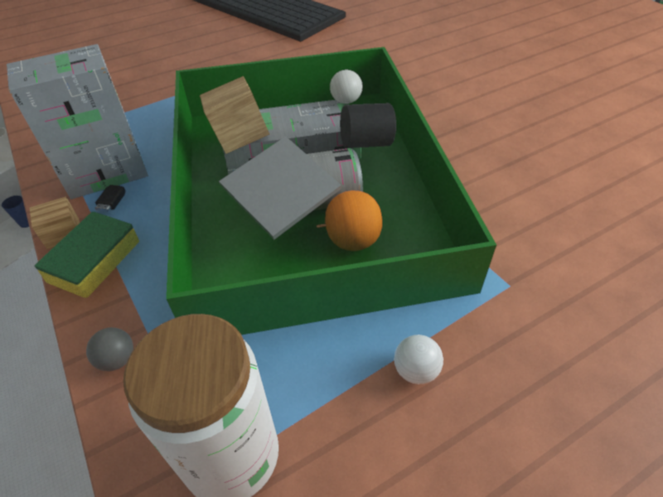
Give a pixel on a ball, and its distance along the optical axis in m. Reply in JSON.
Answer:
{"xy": [418, 359], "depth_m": 0.415}

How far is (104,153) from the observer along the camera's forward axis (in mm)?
600

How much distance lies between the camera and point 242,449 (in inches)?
12.49

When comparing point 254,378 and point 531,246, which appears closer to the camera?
point 254,378

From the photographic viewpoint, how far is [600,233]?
0.562 meters

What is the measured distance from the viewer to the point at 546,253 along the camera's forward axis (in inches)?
21.38

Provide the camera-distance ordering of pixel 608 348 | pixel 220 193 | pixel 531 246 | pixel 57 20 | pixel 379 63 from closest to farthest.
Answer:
pixel 608 348, pixel 531 246, pixel 220 193, pixel 379 63, pixel 57 20

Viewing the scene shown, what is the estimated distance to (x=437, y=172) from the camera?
0.566 m

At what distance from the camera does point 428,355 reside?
16.40 inches

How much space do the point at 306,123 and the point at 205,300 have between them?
0.297 metres

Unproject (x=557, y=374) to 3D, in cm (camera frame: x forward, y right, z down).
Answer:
(44.6, 20.6, 11.5)

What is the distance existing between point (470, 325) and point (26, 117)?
20.40 inches

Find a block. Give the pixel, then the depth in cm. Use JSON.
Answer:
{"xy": [53, 220], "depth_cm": 54.5}

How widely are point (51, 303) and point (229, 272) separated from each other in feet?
0.612

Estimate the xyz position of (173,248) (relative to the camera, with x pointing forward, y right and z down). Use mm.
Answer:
(459, -148, 0)

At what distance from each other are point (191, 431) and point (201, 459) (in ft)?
0.117

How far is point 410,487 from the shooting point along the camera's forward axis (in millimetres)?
386

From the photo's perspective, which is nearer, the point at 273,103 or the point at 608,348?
the point at 608,348

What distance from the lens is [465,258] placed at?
0.459 m
